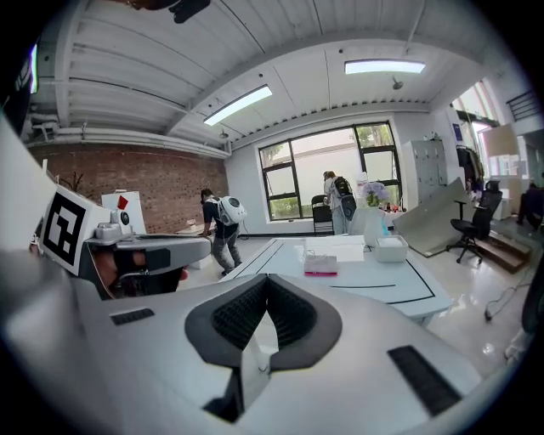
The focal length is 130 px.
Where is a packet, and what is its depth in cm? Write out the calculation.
Location: (320, 266)
Endpoints: (303, 262), (337, 262)
Size in pixels = 337 - 303 = 34 px
Physical size ≈ 13.0 cm
Distance from the camera = focal length * physical size / size in pixels = 130 * 13.0 / 34 = 49.7 cm
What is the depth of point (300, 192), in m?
3.407
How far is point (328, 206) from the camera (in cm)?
269.9
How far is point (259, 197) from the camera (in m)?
3.614
